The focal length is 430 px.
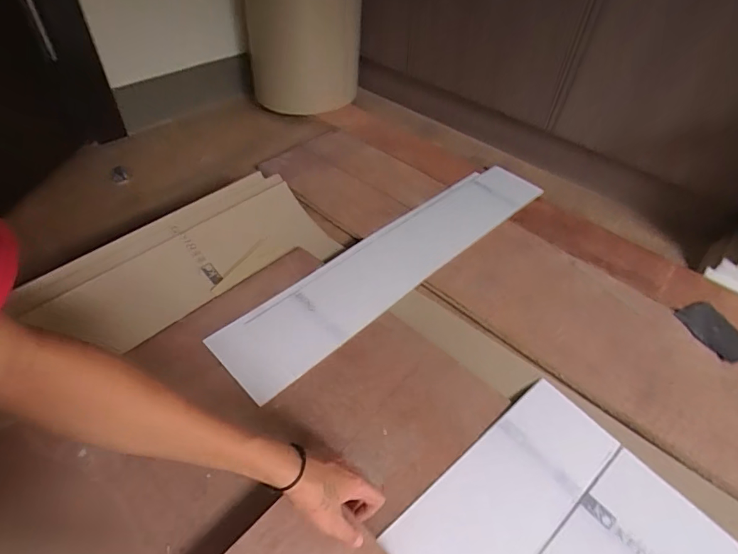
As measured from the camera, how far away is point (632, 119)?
2.750 ft

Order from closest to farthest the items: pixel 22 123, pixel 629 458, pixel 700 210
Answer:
pixel 629 458
pixel 700 210
pixel 22 123

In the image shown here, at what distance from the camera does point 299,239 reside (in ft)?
2.791

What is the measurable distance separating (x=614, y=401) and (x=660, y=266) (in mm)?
346

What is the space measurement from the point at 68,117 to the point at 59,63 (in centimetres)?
13.4

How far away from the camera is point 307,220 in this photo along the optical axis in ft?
2.769

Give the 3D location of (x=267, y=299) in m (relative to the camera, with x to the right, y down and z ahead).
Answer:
(-0.165, 0.036, 0.699)

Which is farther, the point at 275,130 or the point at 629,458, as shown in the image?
the point at 275,130

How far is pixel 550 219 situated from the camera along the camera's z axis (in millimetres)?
876

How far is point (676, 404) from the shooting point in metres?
0.605

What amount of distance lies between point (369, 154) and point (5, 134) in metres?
0.874

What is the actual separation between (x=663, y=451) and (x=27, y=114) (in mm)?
1406

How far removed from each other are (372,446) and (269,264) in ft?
1.172

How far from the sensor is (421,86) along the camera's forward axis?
1.052 m

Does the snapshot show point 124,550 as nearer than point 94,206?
Yes

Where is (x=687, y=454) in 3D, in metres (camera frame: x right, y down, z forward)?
(0.415, 0.231, 0.559)

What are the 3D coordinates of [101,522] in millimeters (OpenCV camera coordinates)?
(-297, 272, 477)

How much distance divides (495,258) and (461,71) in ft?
1.432

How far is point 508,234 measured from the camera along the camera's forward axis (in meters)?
0.844

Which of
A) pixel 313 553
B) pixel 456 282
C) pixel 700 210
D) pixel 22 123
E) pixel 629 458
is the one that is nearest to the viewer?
pixel 313 553

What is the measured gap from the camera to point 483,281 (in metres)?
0.744

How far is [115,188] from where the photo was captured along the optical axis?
1023 millimetres

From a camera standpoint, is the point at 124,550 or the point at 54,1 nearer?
the point at 124,550
